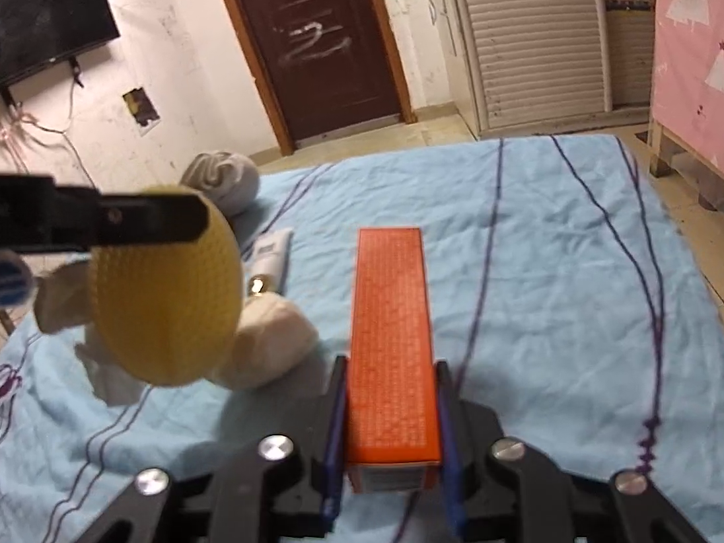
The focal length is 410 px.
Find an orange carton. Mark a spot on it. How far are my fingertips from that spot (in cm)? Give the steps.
Where the fingertips would meet: pixel (392, 389), depth ≈ 12.9 cm
Orange carton: pixel (393, 343), depth ≈ 11.6 cm
Forward = object depth − fingertip depth = 11.6 − 12.9 = -1.3 cm
Right of the fingertips ≈ 0.0 cm
Down from the fingertips ≈ -1.8 cm
Straight-line distance = √(forward² + right² + down²) = √((-1.3)² + 0.0² + (-1.8)²) = 2.2 cm
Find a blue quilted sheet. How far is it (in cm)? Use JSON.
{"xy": [548, 284], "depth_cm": 18.7}
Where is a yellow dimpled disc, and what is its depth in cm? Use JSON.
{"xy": [168, 314], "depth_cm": 13.5}
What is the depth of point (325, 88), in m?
2.362
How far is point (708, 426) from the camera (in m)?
0.110
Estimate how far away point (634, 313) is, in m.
0.160
